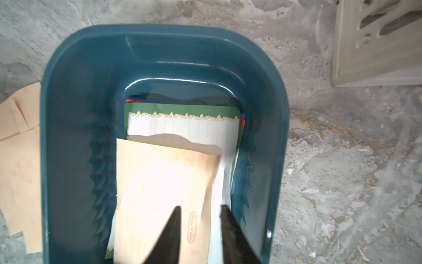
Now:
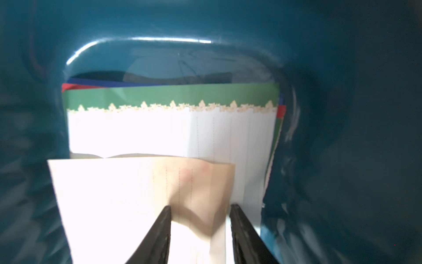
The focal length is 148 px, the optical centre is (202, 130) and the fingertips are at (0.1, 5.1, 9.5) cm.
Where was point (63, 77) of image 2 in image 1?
[122, 96]
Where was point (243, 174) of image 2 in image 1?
[223, 158]
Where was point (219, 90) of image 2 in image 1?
[211, 108]
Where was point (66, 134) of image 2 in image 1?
[124, 126]
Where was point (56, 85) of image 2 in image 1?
[118, 100]
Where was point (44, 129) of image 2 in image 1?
[106, 124]
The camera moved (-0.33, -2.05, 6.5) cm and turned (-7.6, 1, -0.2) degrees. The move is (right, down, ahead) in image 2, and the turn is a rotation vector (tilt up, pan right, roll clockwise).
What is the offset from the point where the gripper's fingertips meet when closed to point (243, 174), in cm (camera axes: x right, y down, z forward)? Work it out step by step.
Match in image 1: (223, 158)
Lens distortion: small
Without the rotation = (223, 158) rotated by (7.6, -1, 0.2) degrees = (220, 138)
Shift in y = 138 − 174 = -36 px
Pixels from centre = 138 − 130 = 8 px
Depth = (focal length × move down − pixels from centre × move ahead) / shift = (148 × (-2.05) − 8 × 6.5) / (-36) = (-303.4 − 52) / (-36) = -355.4 / (-36) = 9.9 cm
Right of the camera = (x − centre x) × depth / focal length = (243 − 202) × 9.9 / 148 = 2.7 cm
Down from the camera = (y − centre y) × depth / focal length = (174 − 130) × 9.9 / 148 = 2.9 cm
Offset = (right, down, depth) − fingertips = (2.7, 2.9, 9.9) − (0.1, 5.1, 9.5) = (2.6, -2.2, 0.4) cm
Between the fingers? no
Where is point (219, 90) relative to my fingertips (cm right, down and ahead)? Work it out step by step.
Match in image 1: (211, 108)
Lens distortion: small, but non-square pixels can throw off triangulation
Depth by eye ≈ 8.1 cm
Right of the camera = (x − centre x) × depth / focal length = (219 − 202) × 8.1 / 148 = 0.9 cm
Down from the camera = (y − centre y) × depth / focal length = (90 − 130) × 8.1 / 148 = -2.2 cm
Offset = (right, down, depth) − fingertips = (0.9, -2.2, 8.1) − (0.1, 5.1, 9.5) = (0.8, -7.3, -1.4) cm
Between the fingers? no
